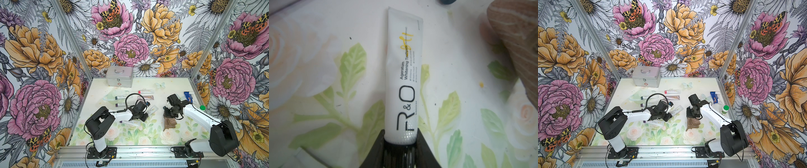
Input: Given 8 inches, is the toothpaste tube @ (403, 72) nearer the camera than that? Answer yes or no.
Output: Yes
Input: Estimate the extra distance from the camera to the spot at pixel (497, 32) compared with the spot at pixel (400, 29).
Output: About 1.0 inches.
Input: Is it the spot at pixel (481, 133) or the spot at pixel (312, 106) that's farther from the camera?
Output: The spot at pixel (481, 133), by depth.
Input: depth of the spot at pixel (398, 110)
Output: The depth is 3.1 inches.
Input: Using depth, how far is the toothpaste tube @ (403, 72) from the spot at pixel (400, 29)?
Output: ~2.2 inches
Input: Give me the depth of the spot at pixel (360, 23).
Output: Approximately 4.5 inches.
Input: Estimate how far the spot at pixel (312, 106) lies from the spot at pixel (421, 90) in the physical scene.
Output: Roughly 4.7 inches.
